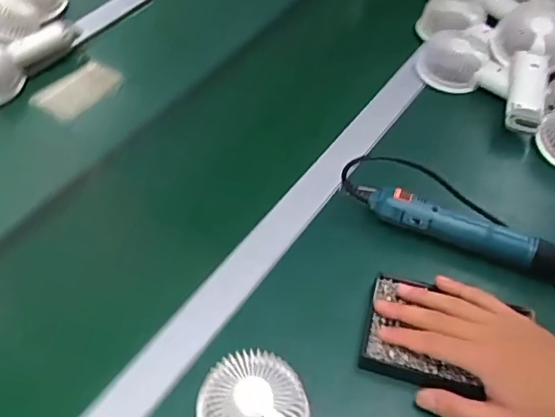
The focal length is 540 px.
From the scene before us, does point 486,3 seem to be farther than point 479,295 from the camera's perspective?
Yes

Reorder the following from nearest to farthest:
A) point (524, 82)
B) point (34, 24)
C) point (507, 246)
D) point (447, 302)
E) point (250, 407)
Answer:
point (250, 407) < point (447, 302) < point (507, 246) < point (524, 82) < point (34, 24)

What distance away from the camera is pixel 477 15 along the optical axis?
0.733m

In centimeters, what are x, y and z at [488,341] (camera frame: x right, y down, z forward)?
(16.7, 10.5, 43.7)

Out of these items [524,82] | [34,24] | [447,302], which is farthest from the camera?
[34,24]

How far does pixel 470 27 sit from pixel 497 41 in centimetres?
4.2

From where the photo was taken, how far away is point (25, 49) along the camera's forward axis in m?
0.681

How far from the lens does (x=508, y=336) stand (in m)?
0.441

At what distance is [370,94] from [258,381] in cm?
78.9

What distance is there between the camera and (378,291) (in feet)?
1.662

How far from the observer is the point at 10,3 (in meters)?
0.715

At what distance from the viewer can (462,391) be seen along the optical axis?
444mm

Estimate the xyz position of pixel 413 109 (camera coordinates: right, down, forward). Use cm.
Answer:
(17.3, -12.6, 69.4)

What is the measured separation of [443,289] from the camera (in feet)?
1.610

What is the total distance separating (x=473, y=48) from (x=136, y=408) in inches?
22.22

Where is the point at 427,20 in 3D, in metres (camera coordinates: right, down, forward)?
(0.207, -0.259, 0.756)

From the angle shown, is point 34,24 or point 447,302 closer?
point 447,302

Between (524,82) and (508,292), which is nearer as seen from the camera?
(508,292)

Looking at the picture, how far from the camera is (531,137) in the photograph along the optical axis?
0.653 metres

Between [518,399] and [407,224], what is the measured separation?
0.189 meters

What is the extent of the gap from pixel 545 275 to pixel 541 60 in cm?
27.9

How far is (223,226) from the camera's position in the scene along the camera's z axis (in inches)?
46.14

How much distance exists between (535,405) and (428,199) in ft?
0.697
